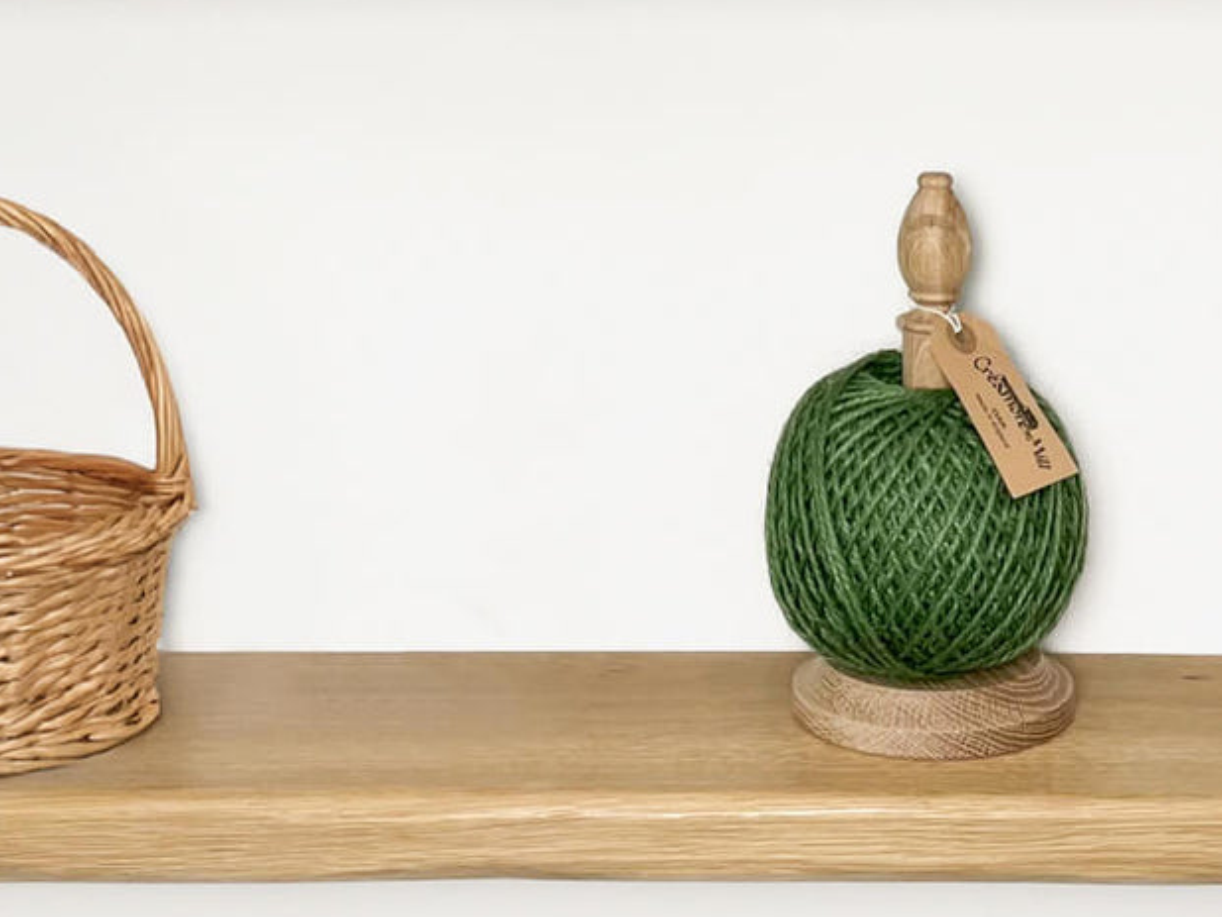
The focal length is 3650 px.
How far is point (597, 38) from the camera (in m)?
1.290
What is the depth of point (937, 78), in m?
1.290
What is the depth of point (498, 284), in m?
1.297
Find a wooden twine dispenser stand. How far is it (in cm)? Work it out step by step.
Location: (961, 698)
Opposite edges: (933, 171), (943, 761)
Apparent size = sqrt((943 - 933)**2 + (761 - 171)**2) = 590 px
Actual size ~ 19.7 cm
Depth = focal length * actual size / apparent size = 3650 * 19.7 / 590 = 121.9 cm
